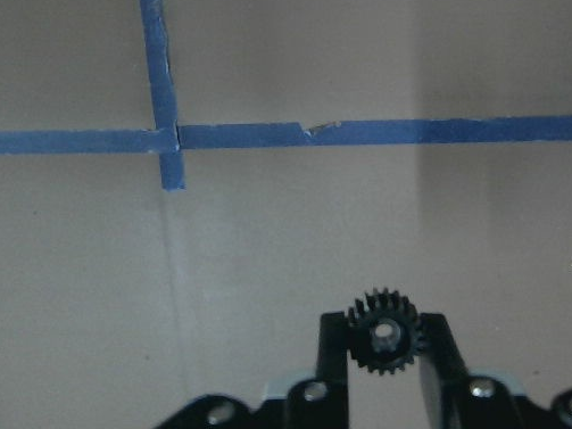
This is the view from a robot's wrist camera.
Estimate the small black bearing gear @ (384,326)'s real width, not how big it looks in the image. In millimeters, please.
20 mm
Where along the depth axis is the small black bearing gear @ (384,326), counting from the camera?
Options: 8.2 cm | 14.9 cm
14.9 cm
